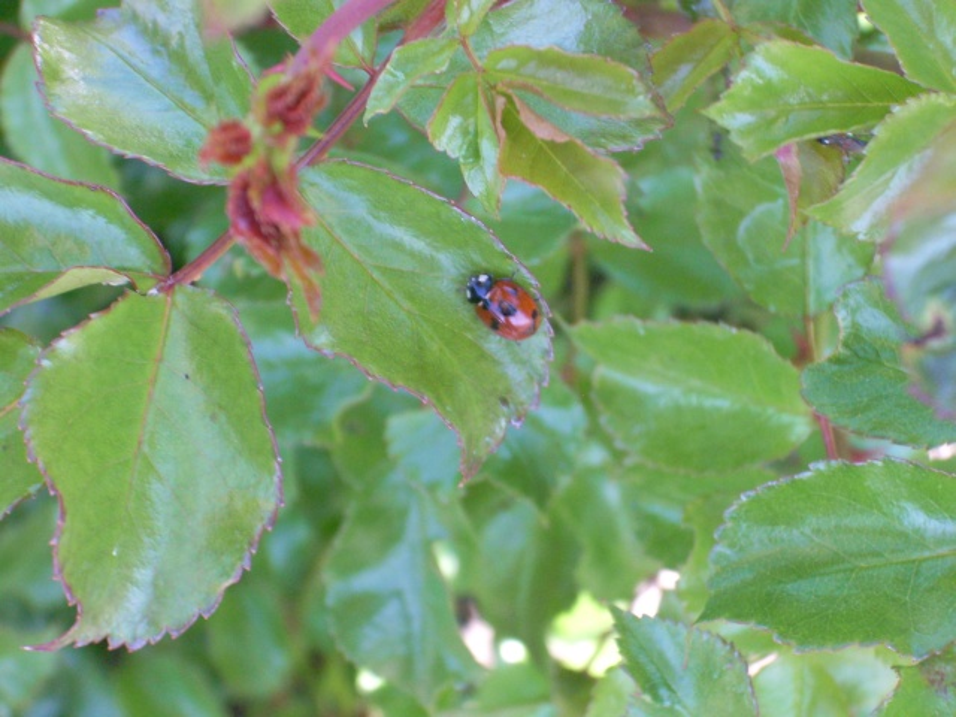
Operator: From this photo, how wide is the red-tinged leaf located at 151,463, in cm?
Robot: 2.1 cm
Operator: The red-tinged leaf located at 151,463 length?
(A) 6.2 cm
(B) 25.7 cm
(C) 12.6 cm
(D) 3.1 cm
Robot: D
Operator: Give me the direct distance from the ladybug's red wing case located at 504,306 to the red-tinged leaf located at 151,463.
(A) 1.8 cm
(B) 0.9 cm
(C) 3.4 cm
(D) 0.5 cm
Robot: C
